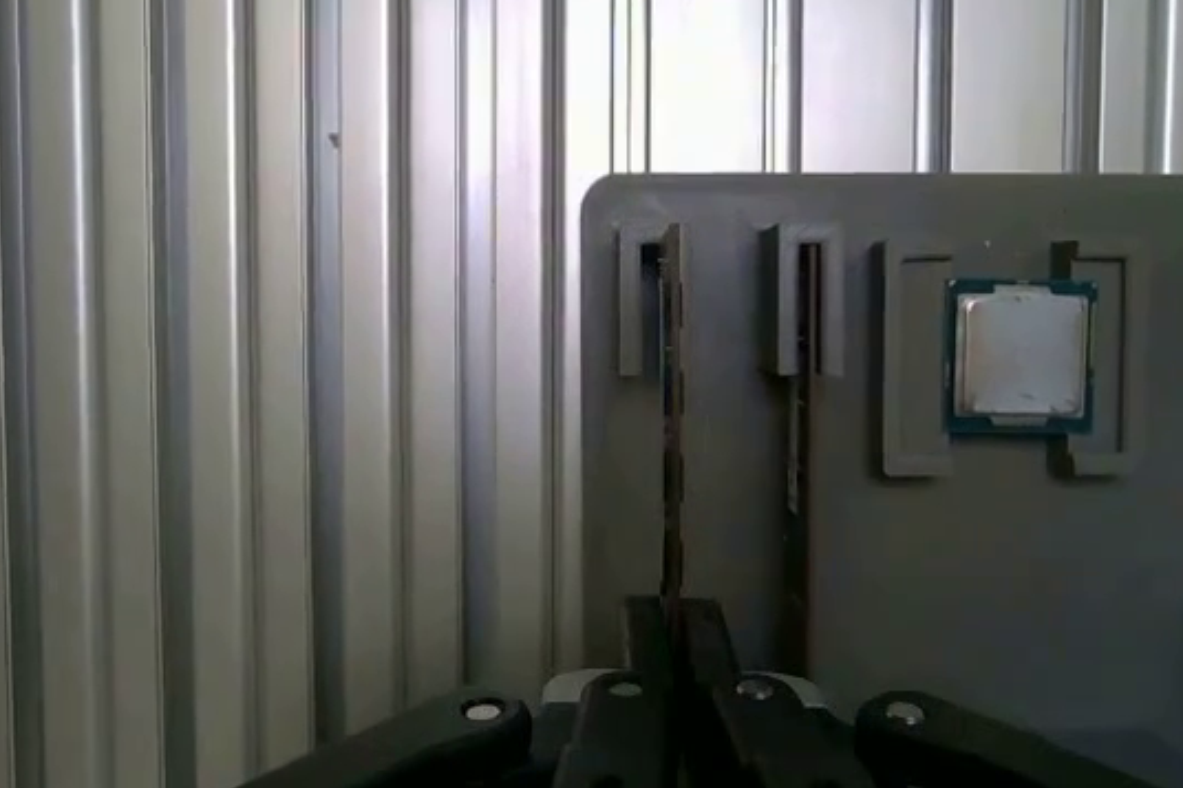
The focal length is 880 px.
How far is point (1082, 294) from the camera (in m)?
0.208
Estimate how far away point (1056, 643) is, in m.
0.221
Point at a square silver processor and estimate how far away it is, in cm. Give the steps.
Location: (1020, 334)
Edge pixels: (1020, 423), (1023, 286)
Apparent size = √((1023 − 1020)² + (423 − 286)²) = 137 px
Physical size ≈ 3.3 cm
Depth = focal length × physical size ÷ apparent size = 880 × 3.3 ÷ 137 = 21.2 cm
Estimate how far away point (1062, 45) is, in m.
0.222
